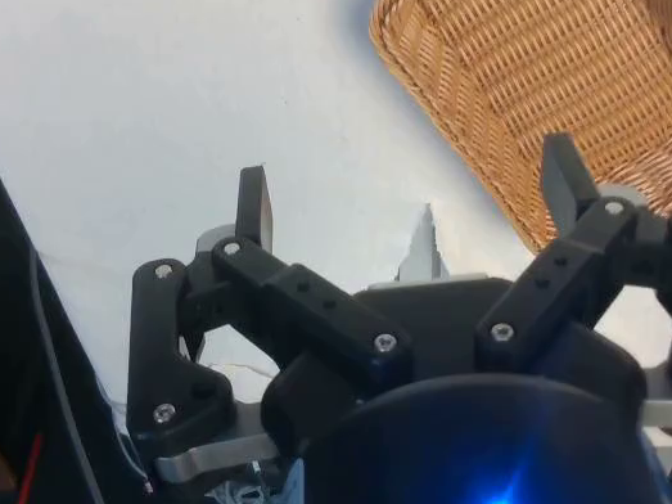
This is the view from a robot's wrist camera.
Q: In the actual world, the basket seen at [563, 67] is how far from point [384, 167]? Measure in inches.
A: My estimate is 6.4 in.
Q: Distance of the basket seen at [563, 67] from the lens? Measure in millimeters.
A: The camera is 590 mm from the basket seen at [563, 67].
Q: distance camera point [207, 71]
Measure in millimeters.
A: Looks like 603 mm.
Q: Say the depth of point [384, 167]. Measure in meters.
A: Roughly 0.670 m from the viewpoint.
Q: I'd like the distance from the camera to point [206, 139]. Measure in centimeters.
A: 64.7 cm from the camera.
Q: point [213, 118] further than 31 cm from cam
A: yes
